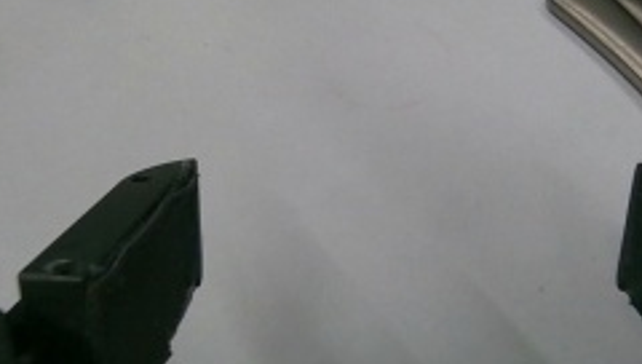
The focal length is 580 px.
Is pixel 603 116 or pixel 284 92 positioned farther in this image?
pixel 284 92

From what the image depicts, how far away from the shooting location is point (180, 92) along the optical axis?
0.593 feet

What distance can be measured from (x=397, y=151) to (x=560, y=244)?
0.157 ft

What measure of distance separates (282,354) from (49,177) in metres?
0.087

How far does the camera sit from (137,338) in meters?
0.073

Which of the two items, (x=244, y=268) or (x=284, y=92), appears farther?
(x=284, y=92)

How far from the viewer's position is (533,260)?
0.133 m

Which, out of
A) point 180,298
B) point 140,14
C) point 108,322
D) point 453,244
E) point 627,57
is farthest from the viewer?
point 140,14

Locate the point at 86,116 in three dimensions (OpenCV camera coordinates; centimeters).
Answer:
(-7.1, -2.0, 18.0)

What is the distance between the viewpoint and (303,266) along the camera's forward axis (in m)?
0.141

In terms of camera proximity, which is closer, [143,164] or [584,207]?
[584,207]

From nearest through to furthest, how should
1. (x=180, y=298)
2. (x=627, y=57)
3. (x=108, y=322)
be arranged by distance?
1. (x=108, y=322)
2. (x=180, y=298)
3. (x=627, y=57)

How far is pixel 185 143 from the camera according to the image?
0.552 ft

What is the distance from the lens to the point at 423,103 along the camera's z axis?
16.6cm

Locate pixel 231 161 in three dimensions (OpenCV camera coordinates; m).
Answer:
(-0.024, -0.006, 0.162)

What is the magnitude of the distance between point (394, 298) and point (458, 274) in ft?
0.052

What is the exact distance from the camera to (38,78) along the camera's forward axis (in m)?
0.193

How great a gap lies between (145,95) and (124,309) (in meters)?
0.124

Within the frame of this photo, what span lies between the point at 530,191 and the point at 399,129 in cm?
3.9

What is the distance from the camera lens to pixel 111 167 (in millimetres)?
167

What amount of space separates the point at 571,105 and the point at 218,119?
101 millimetres

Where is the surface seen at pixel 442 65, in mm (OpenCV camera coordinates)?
(37, -35, 173)

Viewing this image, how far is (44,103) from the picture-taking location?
0.186 m
